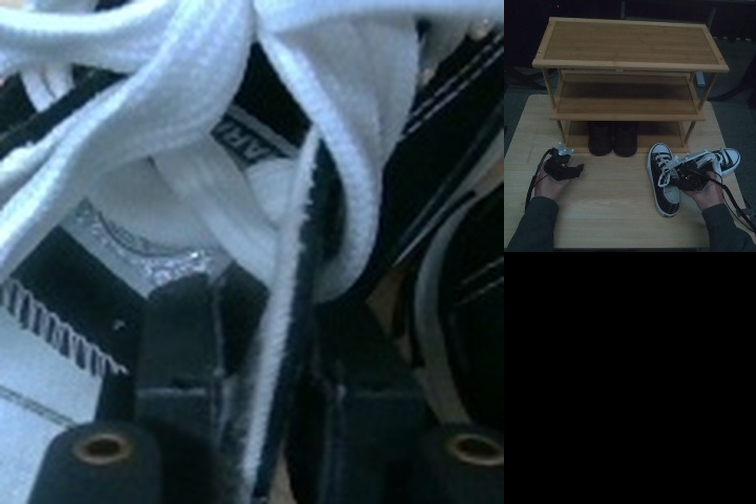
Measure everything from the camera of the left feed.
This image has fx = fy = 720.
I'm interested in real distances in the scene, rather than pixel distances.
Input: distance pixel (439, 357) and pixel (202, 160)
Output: ~4.1 centimetres.
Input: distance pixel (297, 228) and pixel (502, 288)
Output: ~3.4 centimetres.
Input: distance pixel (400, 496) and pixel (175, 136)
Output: ~4.8 centimetres.
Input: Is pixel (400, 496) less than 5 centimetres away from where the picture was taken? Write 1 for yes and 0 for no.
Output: 0
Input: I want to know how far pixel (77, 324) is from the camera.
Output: ~10.2 centimetres.
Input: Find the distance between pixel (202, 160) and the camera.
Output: ~9.2 centimetres.
